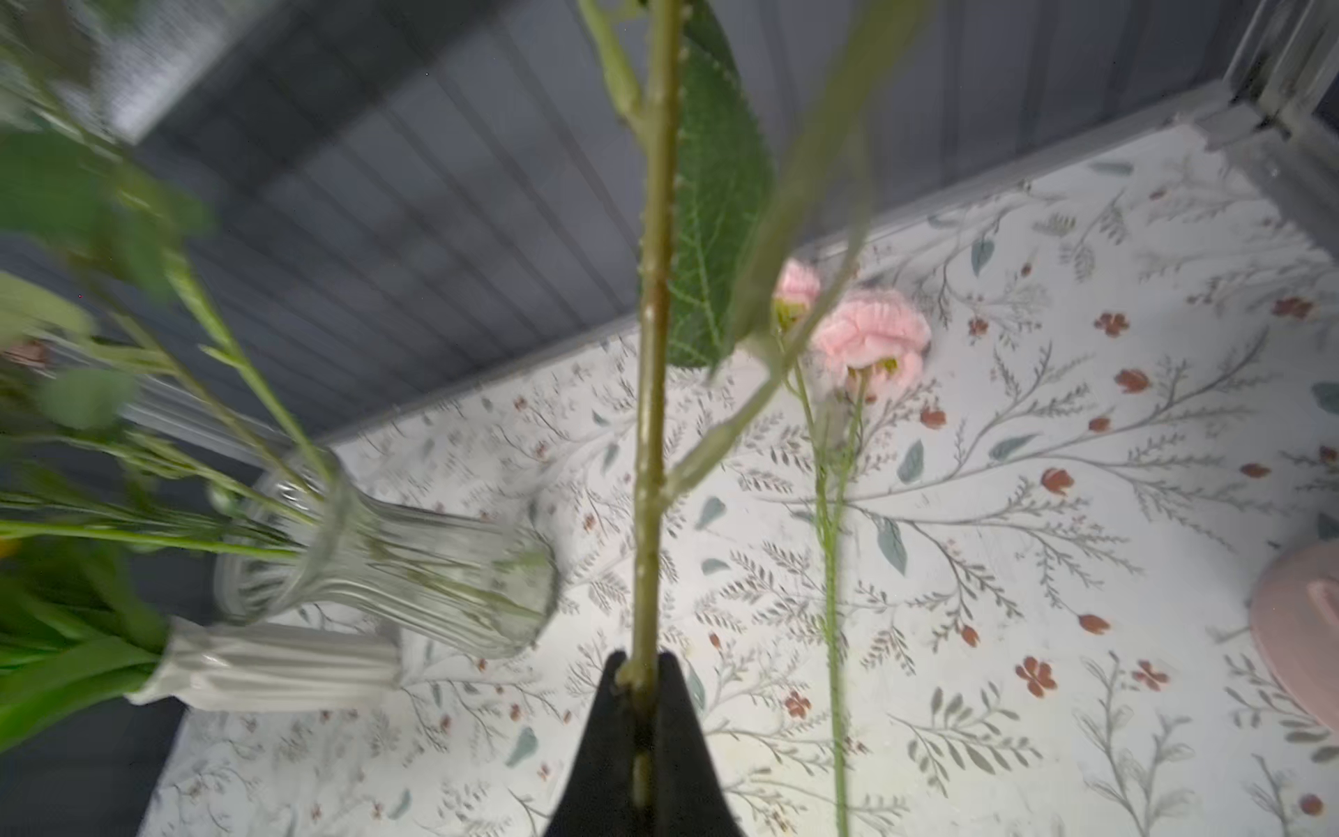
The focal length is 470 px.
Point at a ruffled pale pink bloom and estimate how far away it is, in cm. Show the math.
Position in the image: (872, 335)
Endpoints: (836, 305), (917, 380)
Size in pixels = √((917 − 836)² + (380 − 305)²) = 110 px
Physical size ≈ 7.7 cm
Distance = focal length × physical size ÷ size in pixels = 470 × 7.7 ÷ 110 = 32.9 cm
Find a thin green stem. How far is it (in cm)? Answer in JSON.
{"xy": [211, 545], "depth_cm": 25.6}
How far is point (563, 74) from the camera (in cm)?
33.4
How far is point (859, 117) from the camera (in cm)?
35.0
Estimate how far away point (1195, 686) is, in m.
0.22
